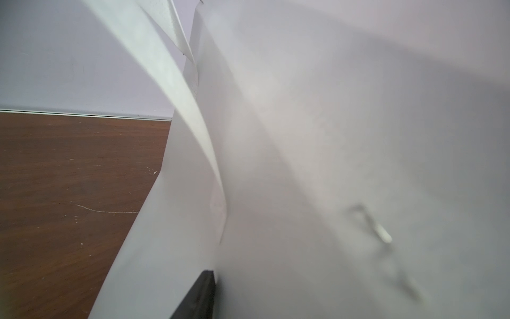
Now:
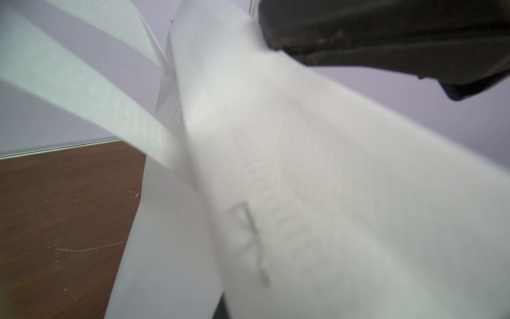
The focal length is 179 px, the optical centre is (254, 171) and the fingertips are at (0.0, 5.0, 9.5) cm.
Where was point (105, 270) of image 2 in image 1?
[119, 234]
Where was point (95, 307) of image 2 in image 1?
[105, 266]
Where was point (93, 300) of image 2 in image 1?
[105, 259]
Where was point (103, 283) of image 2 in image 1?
[116, 246]
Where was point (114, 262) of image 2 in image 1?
[127, 229]
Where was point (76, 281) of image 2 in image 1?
[92, 238]
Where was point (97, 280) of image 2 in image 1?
[111, 241]
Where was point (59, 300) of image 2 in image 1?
[75, 252]
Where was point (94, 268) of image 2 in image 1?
[109, 230]
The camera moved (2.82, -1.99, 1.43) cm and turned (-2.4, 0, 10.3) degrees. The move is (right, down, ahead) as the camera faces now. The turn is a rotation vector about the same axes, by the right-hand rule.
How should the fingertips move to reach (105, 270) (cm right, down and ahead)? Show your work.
In image 1: (119, 234)
Lens distortion: small
With the camera's turn undone = (119, 234) rotated by (2.4, 0, -10.3) degrees = (134, 248)
Disparity in x = 134 - 105 = 29 px
Pixels from centre = 134 - 254 = -120 px
Depth = (focal length · move right - pixels from centre · move ahead) / disparity = (179 · 2.82 - (-120) · 1.43) / 29 = (504.78 - (-171.6)) / 29 = 676.38 / 29 = 23.3 cm
Right of the camera ≈ -19.6 cm
Down from the camera ≈ 12.0 cm
From the fingertips = (right, down, depth) - fingertips = (-19.6, 12.0, 23.3) - (0.0, 5.0, 9.5) = (-19.6, 7.0, 13.8) cm
Would closing now pinch that exact spot? no
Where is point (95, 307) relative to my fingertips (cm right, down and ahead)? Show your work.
In image 1: (105, 266)
Lens distortion: small
With the camera's turn undone = (105, 266) rotated by (2.4, 0, -10.3) degrees = (127, 281)
Disparity in x = 127 - 95 = 32 px
Pixels from centre = 127 - 254 = -127 px
Depth = (focal length · move right - pixels from centre · move ahead) / disparity = (179 · 2.82 - (-127) · 1.43) / 32 = (504.78 - (-181.61)) / 32 = 686.39 / 32 = 21.4 cm
Right of the camera ≈ -19.3 cm
Down from the camera ≈ 15.2 cm
From the fingertips = (right, down, depth) - fingertips = (-19.3, 15.2, 21.4) - (0.0, 5.0, 9.5) = (-19.3, 10.2, 11.9) cm
Would closing now pinch that exact spot? no
